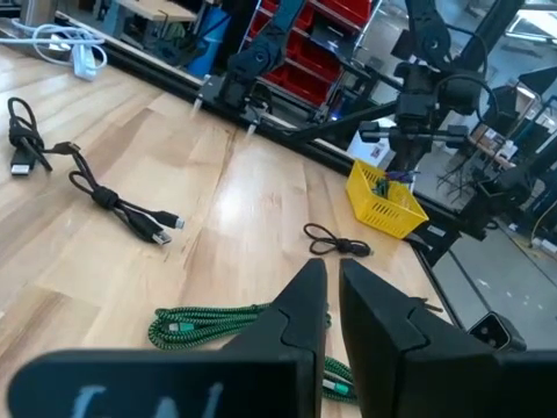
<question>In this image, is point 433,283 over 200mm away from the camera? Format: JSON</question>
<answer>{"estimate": true}</answer>
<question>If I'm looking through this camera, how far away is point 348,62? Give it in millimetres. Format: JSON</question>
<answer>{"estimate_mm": 3502}</answer>
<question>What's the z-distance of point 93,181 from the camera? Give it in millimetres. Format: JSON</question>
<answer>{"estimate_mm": 355}</answer>
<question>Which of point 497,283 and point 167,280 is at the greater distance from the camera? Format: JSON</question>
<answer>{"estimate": "point 497,283"}</answer>
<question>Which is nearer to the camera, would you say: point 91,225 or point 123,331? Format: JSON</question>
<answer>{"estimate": "point 123,331"}</answer>
